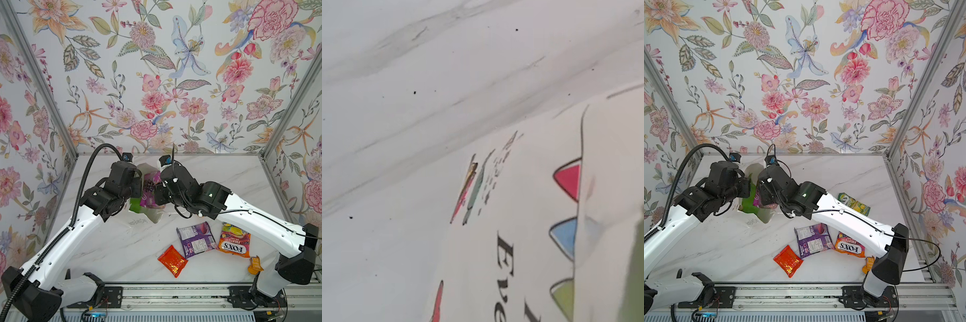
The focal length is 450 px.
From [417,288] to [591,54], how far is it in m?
0.27

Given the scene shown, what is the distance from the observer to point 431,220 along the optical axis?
1.365 ft

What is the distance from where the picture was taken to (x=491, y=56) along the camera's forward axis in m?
0.47

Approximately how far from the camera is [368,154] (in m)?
0.46

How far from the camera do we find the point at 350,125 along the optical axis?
471 mm

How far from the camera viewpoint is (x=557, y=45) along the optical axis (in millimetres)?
466

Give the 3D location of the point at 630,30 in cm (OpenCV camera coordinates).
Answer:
(16.0, -13.3, 45.8)

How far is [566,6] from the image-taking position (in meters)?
0.49

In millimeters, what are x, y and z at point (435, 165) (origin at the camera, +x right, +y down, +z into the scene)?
(-39, 3, 437)

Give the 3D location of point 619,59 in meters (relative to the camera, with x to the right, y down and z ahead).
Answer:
(0.143, -0.100, 0.447)

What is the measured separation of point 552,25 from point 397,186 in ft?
0.73

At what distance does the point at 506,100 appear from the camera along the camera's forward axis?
450mm

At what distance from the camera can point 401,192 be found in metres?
0.43

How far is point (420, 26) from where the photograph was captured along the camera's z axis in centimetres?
50.7
